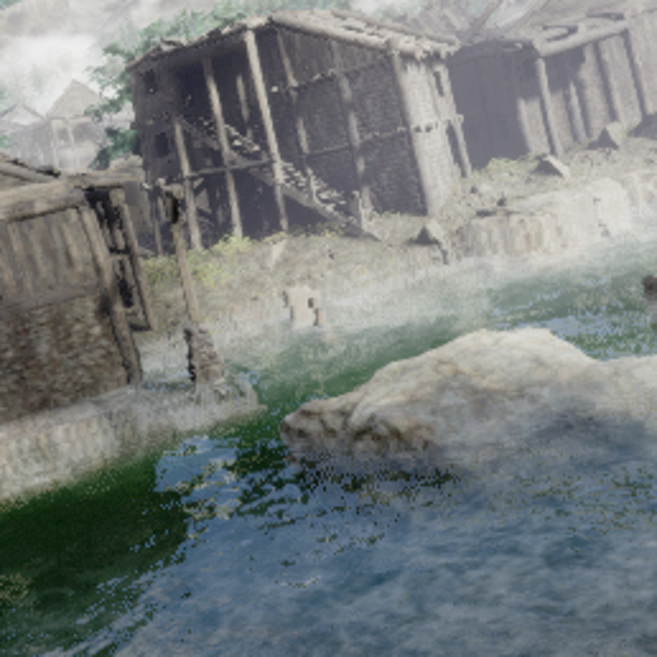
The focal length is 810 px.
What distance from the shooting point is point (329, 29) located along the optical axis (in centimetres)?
3300

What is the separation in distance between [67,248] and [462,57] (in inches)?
1064

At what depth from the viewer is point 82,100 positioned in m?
74.1

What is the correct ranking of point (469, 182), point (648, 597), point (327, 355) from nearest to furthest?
point (648, 597) < point (327, 355) < point (469, 182)

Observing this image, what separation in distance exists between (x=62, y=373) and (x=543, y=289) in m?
14.1

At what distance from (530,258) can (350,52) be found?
1142cm

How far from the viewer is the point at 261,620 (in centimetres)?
1154

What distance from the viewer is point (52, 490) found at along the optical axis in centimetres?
1814

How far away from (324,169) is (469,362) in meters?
20.2

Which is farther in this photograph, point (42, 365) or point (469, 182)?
point (469, 182)

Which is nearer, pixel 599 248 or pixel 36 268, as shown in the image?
pixel 36 268

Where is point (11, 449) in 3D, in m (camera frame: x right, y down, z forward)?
(-7.49, 2.86, 18.31)

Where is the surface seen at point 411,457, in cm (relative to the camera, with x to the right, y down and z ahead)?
(122, 206, 1401)

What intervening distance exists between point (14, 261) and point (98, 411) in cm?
467

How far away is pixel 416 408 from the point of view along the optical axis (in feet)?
47.3

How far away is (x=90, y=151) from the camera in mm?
73951

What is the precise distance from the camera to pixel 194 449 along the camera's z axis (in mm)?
18902

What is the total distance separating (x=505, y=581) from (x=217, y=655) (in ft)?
12.7

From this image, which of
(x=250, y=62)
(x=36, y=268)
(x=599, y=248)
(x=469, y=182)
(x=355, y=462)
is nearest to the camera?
(x=355, y=462)

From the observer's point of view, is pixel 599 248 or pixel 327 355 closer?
pixel 327 355

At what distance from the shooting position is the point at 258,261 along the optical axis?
3188 cm

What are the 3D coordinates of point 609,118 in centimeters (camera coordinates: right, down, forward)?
(1266, -995, 4114)

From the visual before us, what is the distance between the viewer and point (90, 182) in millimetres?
26084
